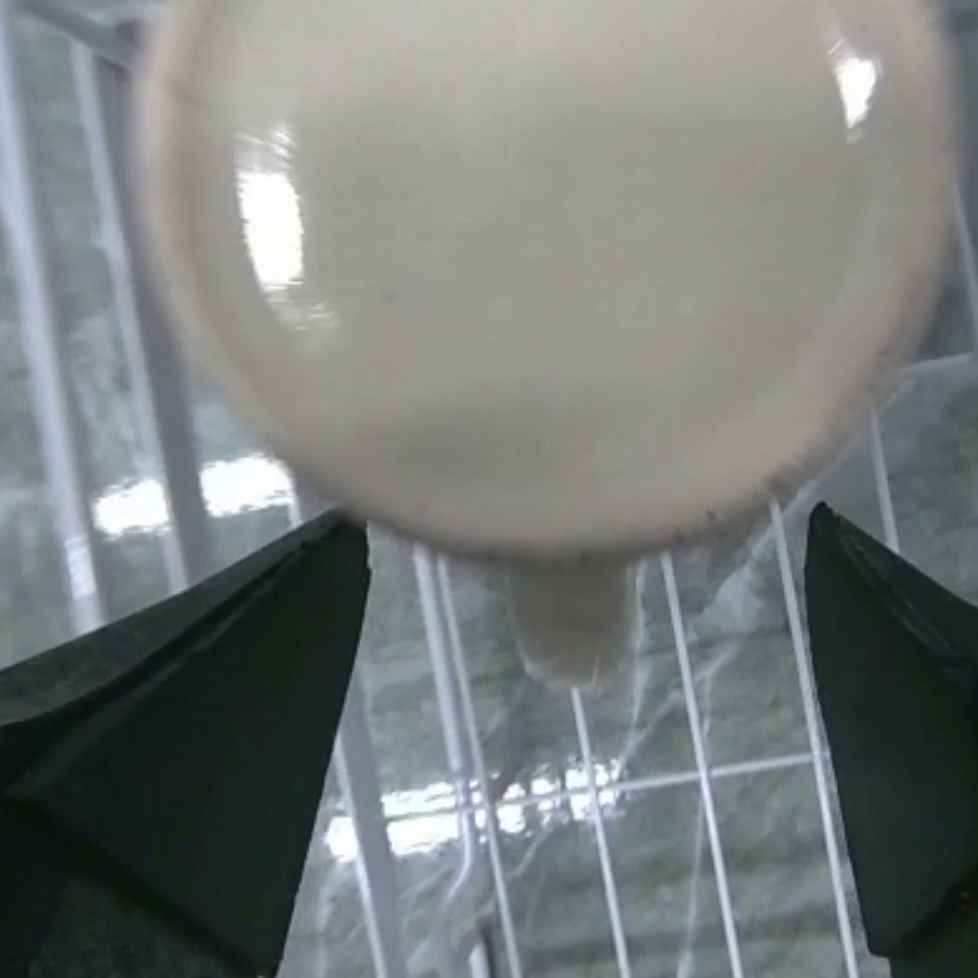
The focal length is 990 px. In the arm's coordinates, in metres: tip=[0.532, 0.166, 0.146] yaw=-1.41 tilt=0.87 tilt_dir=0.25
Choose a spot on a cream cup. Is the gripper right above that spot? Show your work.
Cream cup: pixel (549, 194)
Where the gripper would land: (651, 475)
Offset right in the image ≈ 0.007 m (measured in the arm's xy plane; from this camera angle, the point appears left of the landing spot)
Offset up in the image ≈ 0.038 m
Image right, in the arm's axes = (cos(yaw), sin(yaw)) = (cos(-1.41), sin(-1.41)) = (0.160, -0.987)
Image up, in the arm's axes = (-sin(yaw), cos(yaw)) = (0.987, 0.160)
Move = offset right × image right + offset up × image up = 0.007 × (0.160, -0.987) + 0.038 × (0.987, 0.160) = (0.039, -0.001) m
Target = tip + move = (0.532, 0.166) + (0.039, -0.001) = (0.571, 0.165) m
Distance to move = √(0.039² + (-0.001)²) = 0.039 m
Lined up (within 0.02 m)? 0.039 ≥ 0.02, so no
